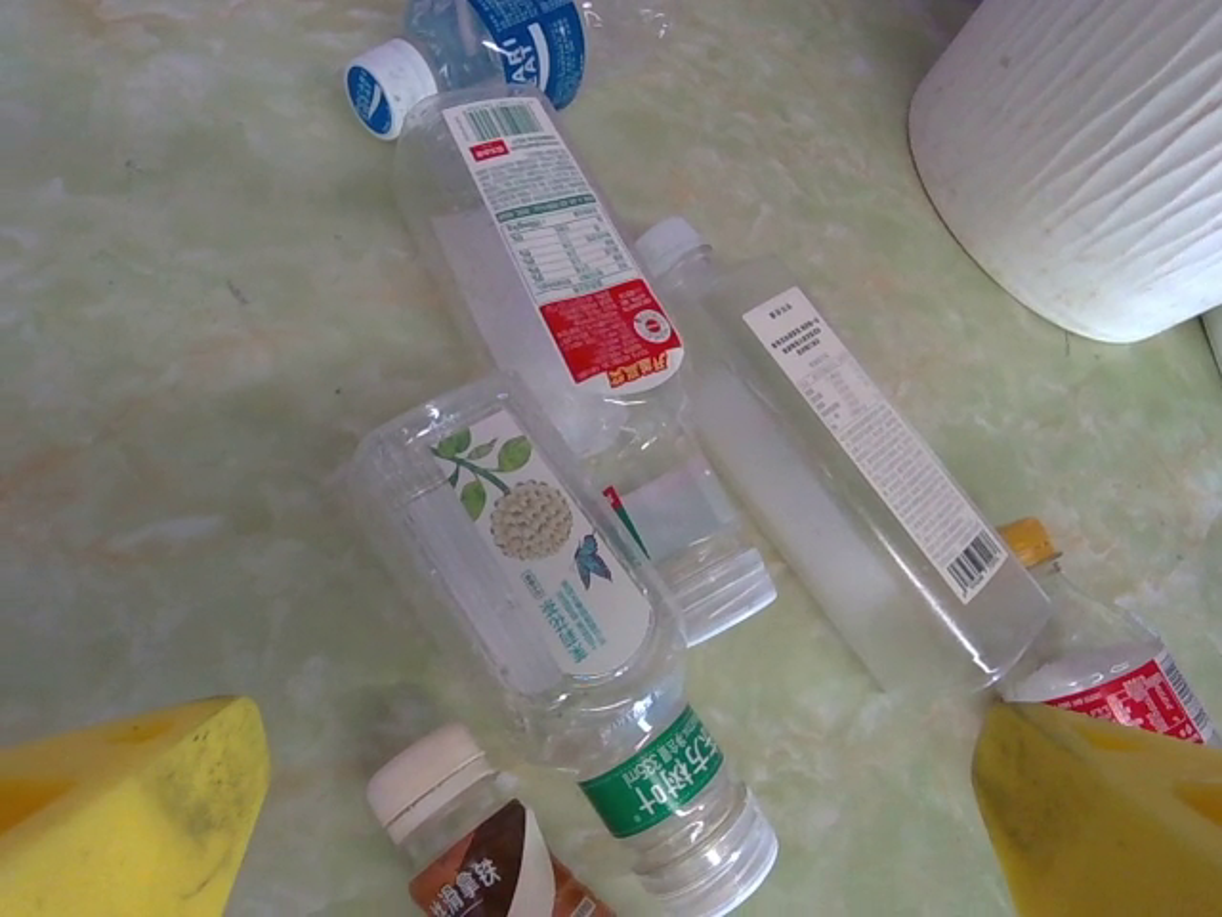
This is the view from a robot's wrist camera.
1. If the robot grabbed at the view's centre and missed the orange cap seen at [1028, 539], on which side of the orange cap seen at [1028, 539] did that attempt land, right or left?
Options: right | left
left
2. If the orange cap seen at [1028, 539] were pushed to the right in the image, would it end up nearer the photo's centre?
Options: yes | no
no
